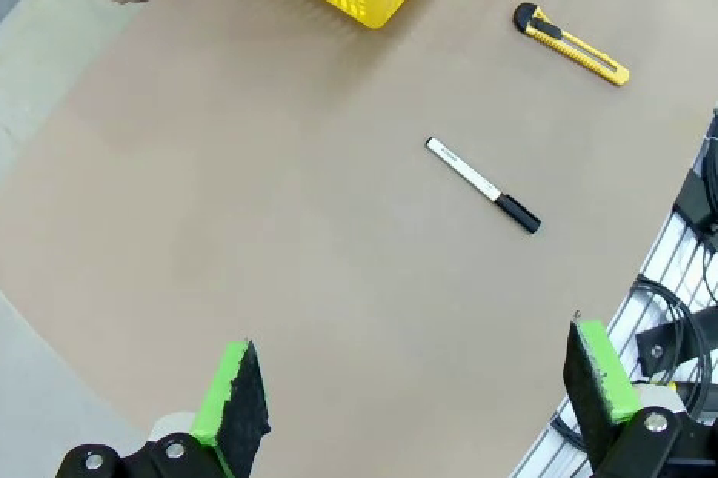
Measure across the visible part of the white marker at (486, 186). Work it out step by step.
Actual span ~ 13.6 cm
Endpoints: (429, 138), (537, 228)
Span in the image = sqrt((537 - 429)**2 + (228 - 138)**2) = 141 px
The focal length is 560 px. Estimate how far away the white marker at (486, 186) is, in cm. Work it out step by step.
Distance from the camera = focal length * actual span / span in the image = 560 * 13.6 / 141 = 54.0 cm
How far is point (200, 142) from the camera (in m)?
0.532
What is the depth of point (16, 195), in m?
0.508
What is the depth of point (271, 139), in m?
0.536
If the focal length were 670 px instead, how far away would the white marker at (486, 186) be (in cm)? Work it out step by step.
Distance from the camera = focal length * actual span / span in the image = 670 * 13.6 / 141 = 64.6 cm
